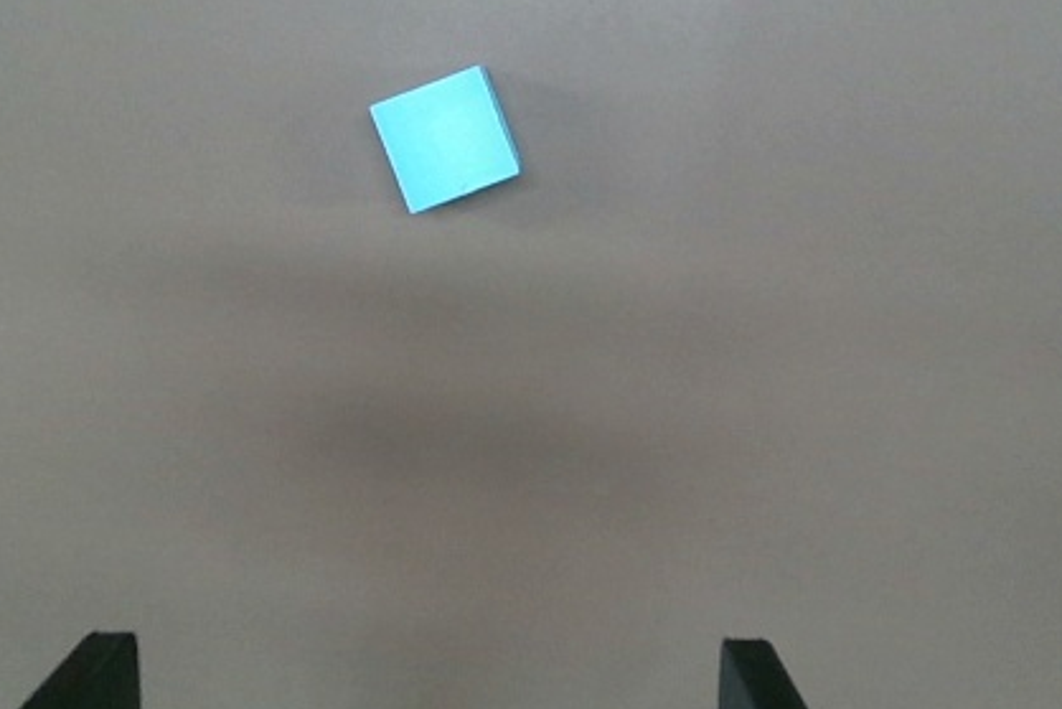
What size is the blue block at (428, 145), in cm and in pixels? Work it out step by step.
Physical span ≈ 6.5 cm
Opposite edges: (388, 161), (505, 117)
Apparent span = sqrt((505 - 388)^2 + (161 - 117)^2) = 125 px
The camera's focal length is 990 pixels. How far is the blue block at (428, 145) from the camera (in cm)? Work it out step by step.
Distance from the camera = focal length * physical span / apparent span = 990 * 6.5 / 125 = 51.5 cm
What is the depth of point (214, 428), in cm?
61.4
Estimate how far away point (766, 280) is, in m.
0.584
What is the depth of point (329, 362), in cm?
60.2
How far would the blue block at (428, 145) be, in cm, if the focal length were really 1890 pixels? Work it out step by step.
Distance from the camera = focal length * physical span / apparent span = 1890 * 6.5 / 125 = 98.3 cm
